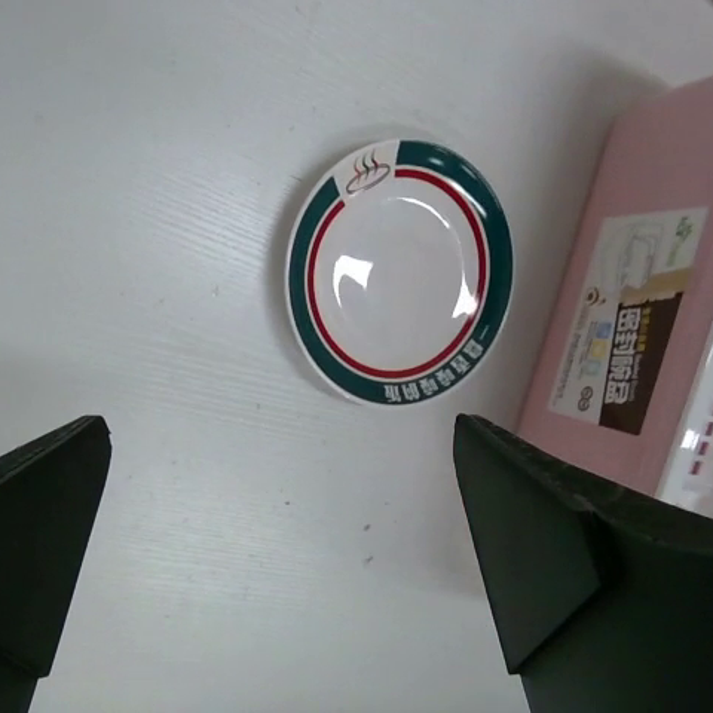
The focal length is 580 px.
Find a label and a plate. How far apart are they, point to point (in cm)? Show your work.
Label: pixel (643, 256), depth ≈ 39.4 cm
Plate: pixel (400, 266), depth ≈ 40.0 cm
Offset across the image ≈ 16.6 cm
Depth offset = 40.0 − 39.4 = 0.6 cm
Total distance = √(offset across the image² + depth offset²) = √(16.6² + 0.6²) = 16.6 cm
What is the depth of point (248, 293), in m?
0.362
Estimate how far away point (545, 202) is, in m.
0.449
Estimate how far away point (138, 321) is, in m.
0.338
